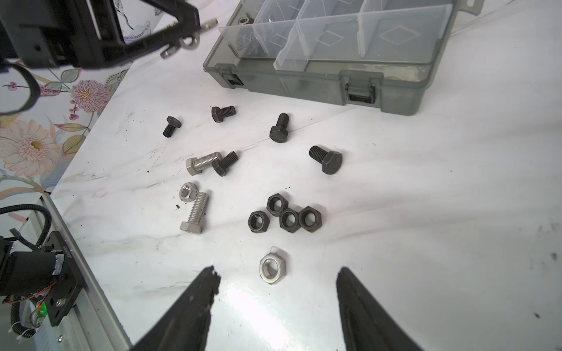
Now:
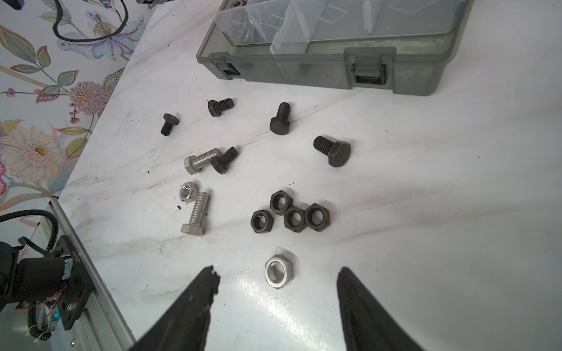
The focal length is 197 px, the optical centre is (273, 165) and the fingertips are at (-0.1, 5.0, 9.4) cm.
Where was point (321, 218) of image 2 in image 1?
[313, 220]
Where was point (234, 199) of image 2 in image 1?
[232, 200]
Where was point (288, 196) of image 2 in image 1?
[284, 199]
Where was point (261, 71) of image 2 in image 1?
[263, 83]
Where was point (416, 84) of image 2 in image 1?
[401, 104]
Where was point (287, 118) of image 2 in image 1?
[286, 127]
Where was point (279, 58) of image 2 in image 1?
[281, 74]
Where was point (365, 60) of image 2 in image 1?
[357, 81]
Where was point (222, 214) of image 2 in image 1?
[220, 214]
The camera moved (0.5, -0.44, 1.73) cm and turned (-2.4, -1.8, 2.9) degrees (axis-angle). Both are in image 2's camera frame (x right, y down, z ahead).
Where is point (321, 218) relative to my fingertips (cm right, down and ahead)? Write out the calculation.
Match in image 1: (313, 220)
Lens distortion: small
Corrected for the turn = (313, 220) rotated by (2.4, 1.8, -2.9) degrees = (322, 209)
Disparity in y = 209 - 218 = -9 px, too small to triangulate
Depth ~ 18.2 cm
Right of the camera ~ 4.4 cm
Down from the camera ~ 4.6 cm
From the fingertips = (right, down, depth) - fingertips = (4.4, 4.6, 18.2) - (-0.1, 5.0, 9.4) = (4.5, -0.4, 8.8) cm
Would the fingertips close on that exact spot? no
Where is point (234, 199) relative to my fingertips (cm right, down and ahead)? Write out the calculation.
Match in image 1: (232, 200)
Lens distortion: small
Corrected for the turn = (232, 200) rotated by (2.4, 1.8, -2.9) degrees = (240, 193)
Disparity in x = 240 - 234 = 6 px, too small to triangulate
Depth ~ 23.9 cm
Right of the camera ~ -4.7 cm
Down from the camera ~ 3.9 cm
From the fingertips = (right, down, depth) - fingertips = (-4.7, 3.9, 23.9) - (-0.1, 5.0, 9.4) = (-4.6, -1.1, 14.5) cm
Would the fingertips close on that exact spot? no
